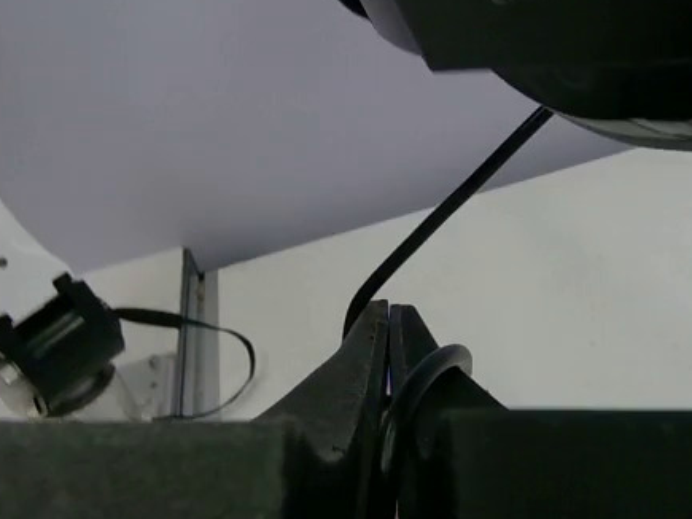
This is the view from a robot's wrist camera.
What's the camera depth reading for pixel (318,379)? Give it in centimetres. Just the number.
10.1
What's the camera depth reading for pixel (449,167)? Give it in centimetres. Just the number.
77.6
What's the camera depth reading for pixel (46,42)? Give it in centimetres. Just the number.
62.6
